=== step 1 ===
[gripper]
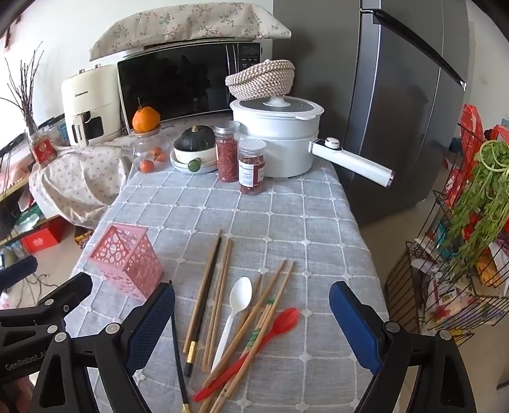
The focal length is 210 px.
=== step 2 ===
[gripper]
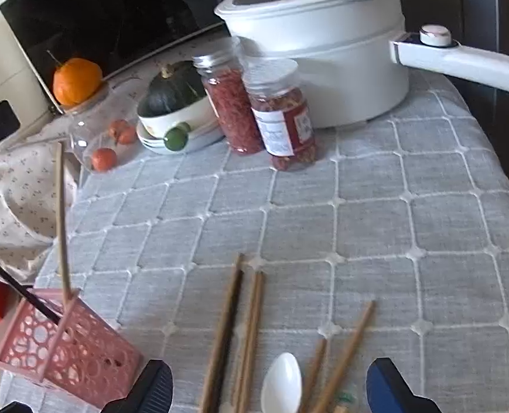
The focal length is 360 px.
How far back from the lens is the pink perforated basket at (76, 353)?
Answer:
around 228 millimeters
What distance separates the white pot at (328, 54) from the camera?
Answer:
around 362 millimeters
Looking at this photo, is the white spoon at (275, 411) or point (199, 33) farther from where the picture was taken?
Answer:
point (199, 33)
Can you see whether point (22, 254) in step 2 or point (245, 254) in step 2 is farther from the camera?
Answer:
point (22, 254) in step 2
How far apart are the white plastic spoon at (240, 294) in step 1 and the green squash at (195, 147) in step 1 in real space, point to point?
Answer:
around 393 millimeters
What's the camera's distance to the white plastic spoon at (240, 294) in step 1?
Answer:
around 288 millimeters
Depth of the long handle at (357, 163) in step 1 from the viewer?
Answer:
around 422 millimeters
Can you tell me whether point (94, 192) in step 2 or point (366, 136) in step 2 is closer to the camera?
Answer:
point (366, 136) in step 2
